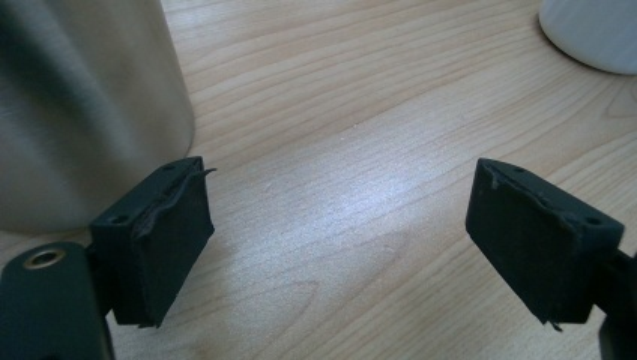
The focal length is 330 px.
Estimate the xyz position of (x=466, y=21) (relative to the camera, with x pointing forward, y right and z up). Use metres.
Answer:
(0.208, 0.095, 0.102)

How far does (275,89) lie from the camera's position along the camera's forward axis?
160 mm

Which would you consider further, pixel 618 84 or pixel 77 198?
pixel 618 84

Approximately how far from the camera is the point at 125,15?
0.273 feet

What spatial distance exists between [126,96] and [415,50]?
154 millimetres

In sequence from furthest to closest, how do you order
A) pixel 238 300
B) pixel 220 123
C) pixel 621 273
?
pixel 220 123 → pixel 238 300 → pixel 621 273

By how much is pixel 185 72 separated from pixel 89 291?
130 millimetres

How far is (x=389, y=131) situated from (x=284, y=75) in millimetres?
60

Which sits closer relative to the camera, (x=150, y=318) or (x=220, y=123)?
(x=150, y=318)

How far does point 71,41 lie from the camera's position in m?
0.073

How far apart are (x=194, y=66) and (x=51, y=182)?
92 mm

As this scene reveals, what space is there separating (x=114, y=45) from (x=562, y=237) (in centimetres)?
11.3

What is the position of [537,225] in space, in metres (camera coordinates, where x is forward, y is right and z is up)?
(0.073, 0.049, -0.010)

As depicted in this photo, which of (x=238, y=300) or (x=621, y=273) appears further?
(x=238, y=300)

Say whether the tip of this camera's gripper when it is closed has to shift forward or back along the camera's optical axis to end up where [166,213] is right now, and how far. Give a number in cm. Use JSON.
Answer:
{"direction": "back", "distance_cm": 3.8}

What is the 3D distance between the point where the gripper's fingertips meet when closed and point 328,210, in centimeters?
2.1

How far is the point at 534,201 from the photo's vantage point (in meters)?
0.074

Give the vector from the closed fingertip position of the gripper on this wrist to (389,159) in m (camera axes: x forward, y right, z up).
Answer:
(0.033, 0.022, 0.011)

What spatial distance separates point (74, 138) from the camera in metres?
0.087

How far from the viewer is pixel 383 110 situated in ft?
0.526

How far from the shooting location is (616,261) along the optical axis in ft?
0.208

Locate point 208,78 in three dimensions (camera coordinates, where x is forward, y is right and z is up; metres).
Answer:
(0.159, -0.054, 0.050)

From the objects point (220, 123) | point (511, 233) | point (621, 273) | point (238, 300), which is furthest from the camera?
point (220, 123)

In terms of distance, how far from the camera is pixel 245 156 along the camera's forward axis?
0.138 meters

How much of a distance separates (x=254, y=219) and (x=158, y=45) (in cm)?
6.7

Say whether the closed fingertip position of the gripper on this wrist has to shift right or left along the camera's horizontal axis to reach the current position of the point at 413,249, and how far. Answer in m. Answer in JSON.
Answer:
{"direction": "right", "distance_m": 0.026}

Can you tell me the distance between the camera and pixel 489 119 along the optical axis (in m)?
0.165
